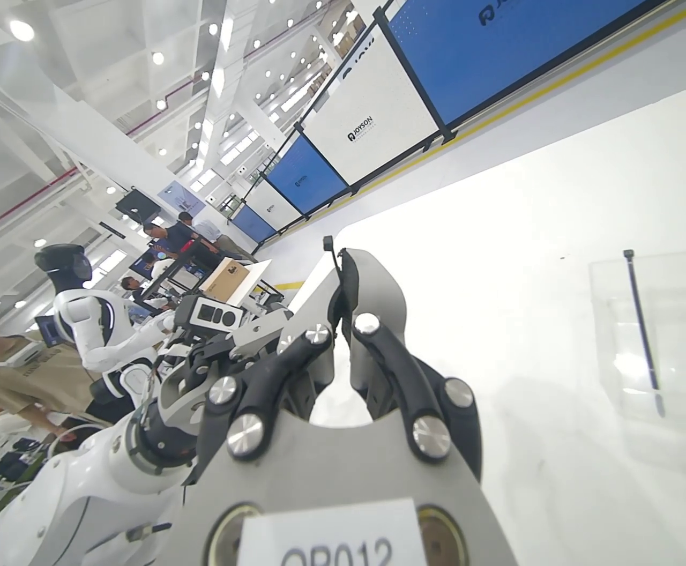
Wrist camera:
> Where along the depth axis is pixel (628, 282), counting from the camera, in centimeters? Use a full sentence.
Measured from the camera, pixel (628, 282) is 18.5 cm away.
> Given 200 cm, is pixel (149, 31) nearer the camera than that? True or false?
false
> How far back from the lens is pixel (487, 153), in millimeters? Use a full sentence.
Seen from the camera, pixel (487, 153) lies at a depth of 1611 mm.
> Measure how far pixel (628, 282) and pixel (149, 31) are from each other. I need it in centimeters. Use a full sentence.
The vector from pixel (628, 282) to pixel (149, 31) has a length of 555.4 cm.
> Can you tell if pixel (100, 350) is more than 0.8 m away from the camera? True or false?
true
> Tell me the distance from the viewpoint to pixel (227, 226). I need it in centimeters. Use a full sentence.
In camera coordinates, pixel (227, 226) has a depth of 479.2 cm.
